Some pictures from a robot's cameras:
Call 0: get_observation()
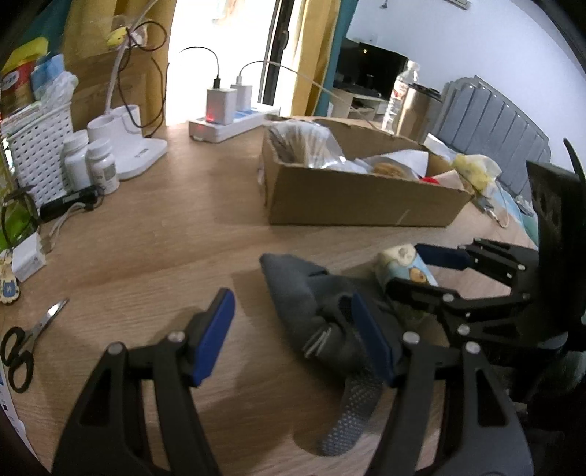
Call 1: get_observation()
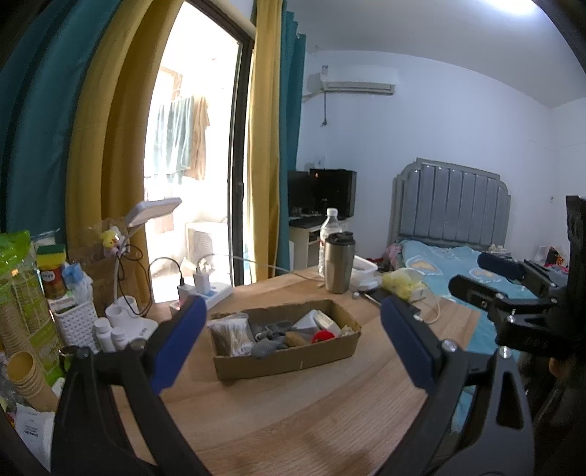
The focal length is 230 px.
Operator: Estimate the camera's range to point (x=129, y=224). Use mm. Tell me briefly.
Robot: It's about 259 mm away.
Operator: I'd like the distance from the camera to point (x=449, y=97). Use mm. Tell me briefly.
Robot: Its depth is about 1620 mm.
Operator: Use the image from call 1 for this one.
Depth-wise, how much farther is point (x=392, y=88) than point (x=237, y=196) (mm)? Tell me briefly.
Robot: by 422 mm
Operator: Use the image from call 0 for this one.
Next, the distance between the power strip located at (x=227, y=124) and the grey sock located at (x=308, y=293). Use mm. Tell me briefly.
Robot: They're about 293 mm apart.
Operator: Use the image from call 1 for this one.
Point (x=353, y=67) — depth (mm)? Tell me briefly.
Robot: Somewhere near 1841 mm.
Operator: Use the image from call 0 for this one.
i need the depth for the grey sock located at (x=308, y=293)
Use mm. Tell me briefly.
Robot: I'd say 135 mm.
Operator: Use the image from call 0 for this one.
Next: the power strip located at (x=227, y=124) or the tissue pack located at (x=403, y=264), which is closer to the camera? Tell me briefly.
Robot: The tissue pack is in front.
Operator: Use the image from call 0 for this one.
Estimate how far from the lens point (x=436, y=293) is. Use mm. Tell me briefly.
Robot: Close to 119 mm.
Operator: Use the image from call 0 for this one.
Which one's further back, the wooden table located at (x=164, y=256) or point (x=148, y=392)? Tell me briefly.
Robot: The wooden table located at (x=164, y=256), it's more distant.
